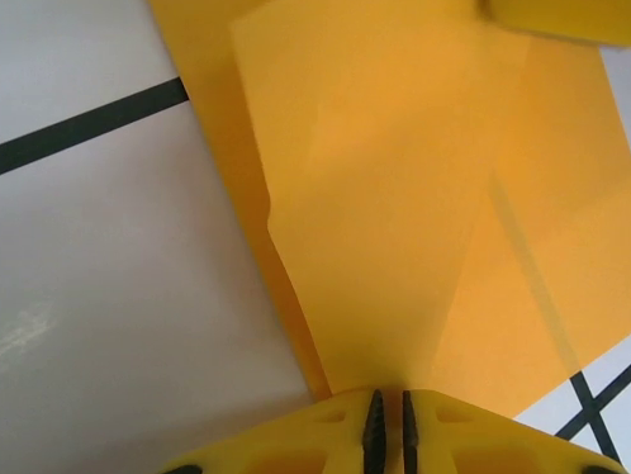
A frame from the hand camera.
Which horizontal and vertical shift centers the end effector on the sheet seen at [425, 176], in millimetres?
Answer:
right 6; up 39
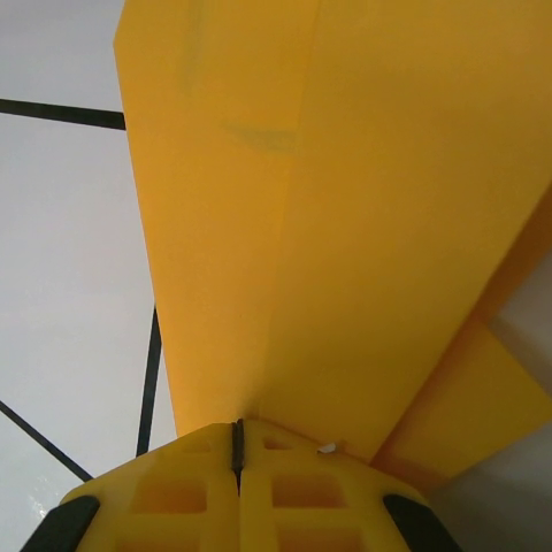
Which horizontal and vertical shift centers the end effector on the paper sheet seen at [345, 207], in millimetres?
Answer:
right 16; up 51
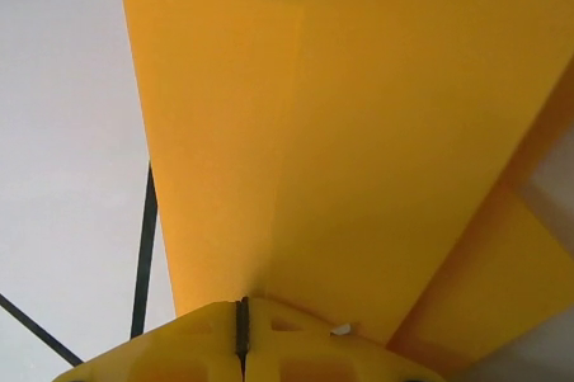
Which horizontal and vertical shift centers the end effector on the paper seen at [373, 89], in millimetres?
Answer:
right 18; up 48
